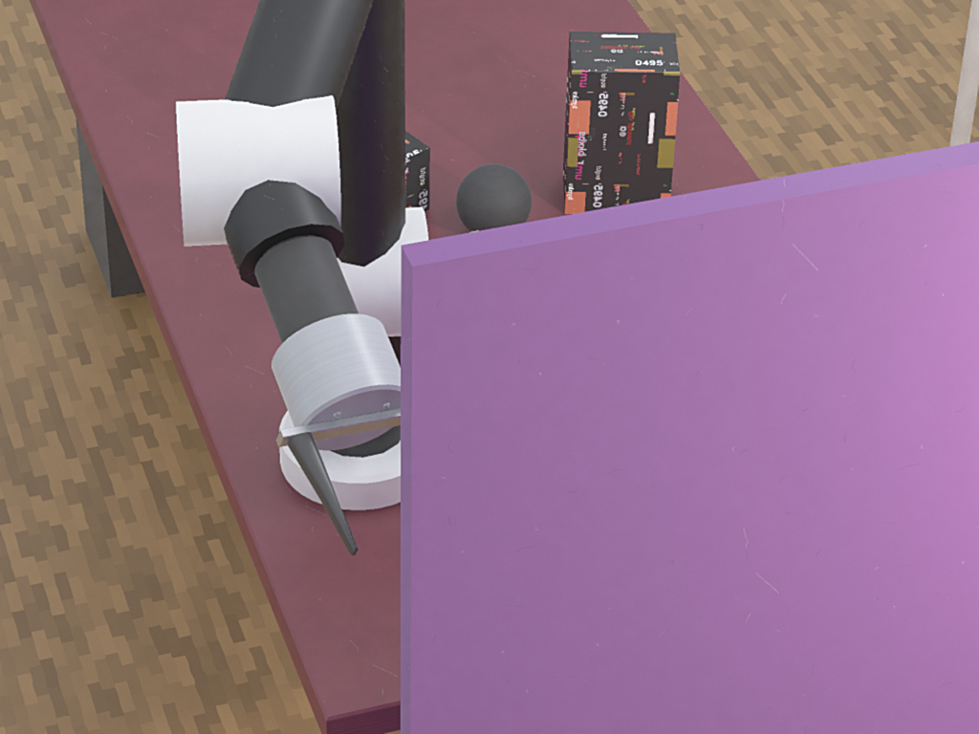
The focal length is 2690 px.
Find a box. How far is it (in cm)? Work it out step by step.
Pixel: (620, 118)
Endpoints: (565, 120), (675, 125)
Span in the image = √((675 − 565)² + (125 − 120)²) = 110 px
Real span ≈ 9.6 cm
Distance = focal length × real span ÷ span in the image = 2690 × 9.6 ÷ 110 = 234.8 cm
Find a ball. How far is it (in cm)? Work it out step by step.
Pixel: (493, 198)
Endpoints: (456, 202), (528, 189)
Span in the image = √((528 − 456)² + (202 − 189)²) = 73 px
Real span ≈ 6.4 cm
Distance = focal length × real span ÷ span in the image = 2690 × 6.4 ÷ 73 = 235.8 cm
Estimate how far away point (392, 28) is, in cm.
187.8
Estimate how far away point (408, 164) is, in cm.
235.8
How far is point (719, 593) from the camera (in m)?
1.619
